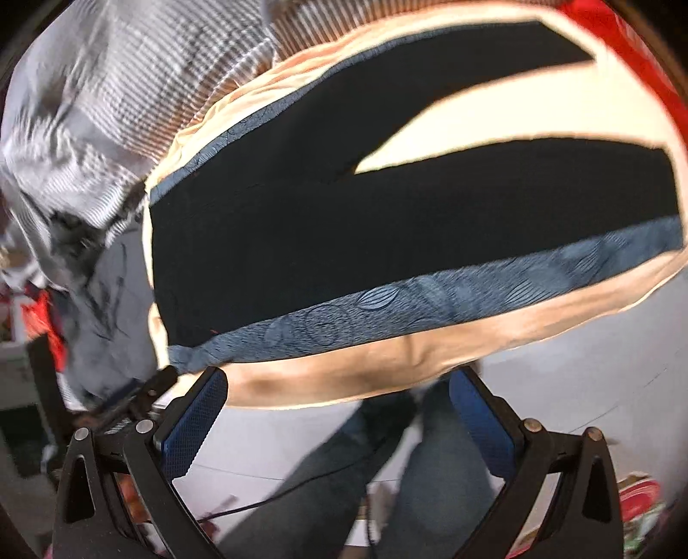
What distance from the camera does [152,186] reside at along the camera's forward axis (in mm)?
432

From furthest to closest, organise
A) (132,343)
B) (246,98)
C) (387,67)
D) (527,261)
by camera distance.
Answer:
(132,343), (246,98), (387,67), (527,261)

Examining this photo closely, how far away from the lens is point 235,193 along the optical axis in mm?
331

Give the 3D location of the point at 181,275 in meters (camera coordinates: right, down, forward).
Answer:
(-0.239, -0.022, 0.352)

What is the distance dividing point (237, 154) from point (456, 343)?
1.294 ft

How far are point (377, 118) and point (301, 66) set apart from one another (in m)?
0.19

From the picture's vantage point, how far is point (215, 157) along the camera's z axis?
0.36 m

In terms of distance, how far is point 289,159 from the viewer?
30.6cm

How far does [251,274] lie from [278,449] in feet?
3.35

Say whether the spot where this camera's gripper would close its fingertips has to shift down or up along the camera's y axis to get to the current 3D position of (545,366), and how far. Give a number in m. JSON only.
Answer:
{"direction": "down", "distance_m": 0.219}

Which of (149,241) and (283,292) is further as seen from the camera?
(149,241)

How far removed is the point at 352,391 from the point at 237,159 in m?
0.36

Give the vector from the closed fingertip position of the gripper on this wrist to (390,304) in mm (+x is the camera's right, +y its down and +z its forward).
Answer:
(52, -22, 134)

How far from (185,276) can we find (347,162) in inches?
10.99

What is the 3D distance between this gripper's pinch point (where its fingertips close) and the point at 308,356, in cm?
18.8

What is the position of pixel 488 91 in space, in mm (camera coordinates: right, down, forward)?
(187, -248, 217)

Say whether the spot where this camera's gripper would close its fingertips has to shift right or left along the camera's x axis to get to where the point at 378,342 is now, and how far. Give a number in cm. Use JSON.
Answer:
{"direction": "right", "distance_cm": 4.3}

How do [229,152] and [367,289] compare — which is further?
[229,152]

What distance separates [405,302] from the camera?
25.8 cm

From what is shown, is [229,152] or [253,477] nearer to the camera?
[229,152]

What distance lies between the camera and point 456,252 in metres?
0.23

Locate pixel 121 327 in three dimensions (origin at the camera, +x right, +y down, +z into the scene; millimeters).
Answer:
(-492, 83, 443)

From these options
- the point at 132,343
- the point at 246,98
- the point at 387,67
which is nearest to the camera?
the point at 387,67

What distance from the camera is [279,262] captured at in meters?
0.30

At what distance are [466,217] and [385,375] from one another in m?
0.20

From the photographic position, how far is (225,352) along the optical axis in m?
0.32

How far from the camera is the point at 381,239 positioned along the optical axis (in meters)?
0.26
